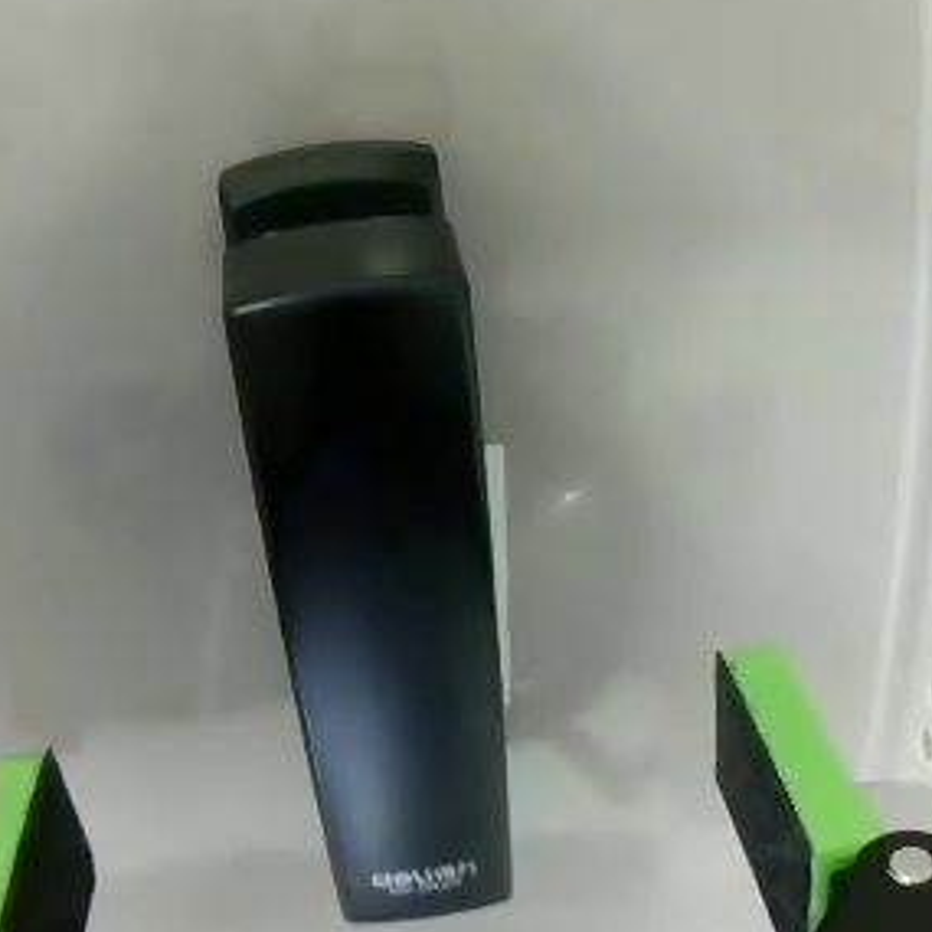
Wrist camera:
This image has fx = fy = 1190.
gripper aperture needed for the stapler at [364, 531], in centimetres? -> 3 cm
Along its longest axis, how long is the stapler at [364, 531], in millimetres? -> 119 mm
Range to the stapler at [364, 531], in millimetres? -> 142 mm
